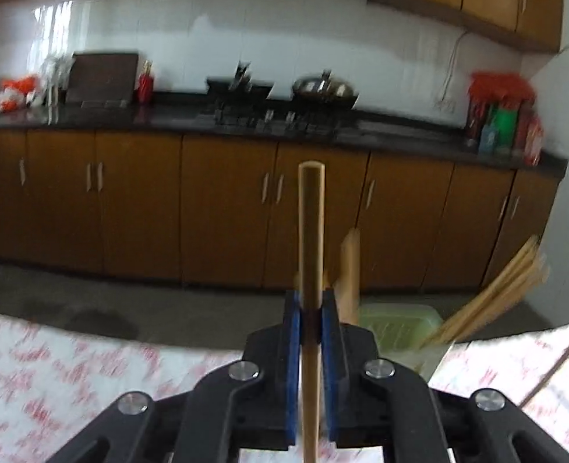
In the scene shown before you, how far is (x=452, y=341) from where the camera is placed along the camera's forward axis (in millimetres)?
302

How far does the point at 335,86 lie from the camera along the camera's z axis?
4.860 feet

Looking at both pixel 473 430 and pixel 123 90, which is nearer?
pixel 473 430

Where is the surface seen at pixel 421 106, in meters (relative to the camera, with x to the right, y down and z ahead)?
(0.795, -0.729, 1.894)

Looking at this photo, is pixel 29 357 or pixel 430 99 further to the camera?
pixel 430 99

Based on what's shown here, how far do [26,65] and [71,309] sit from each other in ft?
4.913

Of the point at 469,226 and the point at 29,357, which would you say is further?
the point at 469,226

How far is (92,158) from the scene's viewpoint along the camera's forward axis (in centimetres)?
131.6

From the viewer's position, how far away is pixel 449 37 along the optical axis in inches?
68.14

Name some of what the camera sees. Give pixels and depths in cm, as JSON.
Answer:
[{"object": "red-and-white floral tablecloth", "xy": [38, 411], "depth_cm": 30.5}, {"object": "long tapered wooden chopstick", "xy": [313, 275], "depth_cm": 10.6}]

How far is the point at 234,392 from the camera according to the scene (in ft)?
0.248

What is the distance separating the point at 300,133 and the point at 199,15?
928 millimetres

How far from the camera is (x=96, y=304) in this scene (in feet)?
4.664

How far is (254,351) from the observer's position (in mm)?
95

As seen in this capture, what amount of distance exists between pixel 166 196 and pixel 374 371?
4.712 ft

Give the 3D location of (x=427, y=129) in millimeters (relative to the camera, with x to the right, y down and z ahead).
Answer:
(840, -602, 1936)

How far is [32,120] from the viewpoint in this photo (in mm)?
1278

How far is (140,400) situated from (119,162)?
1.451 m
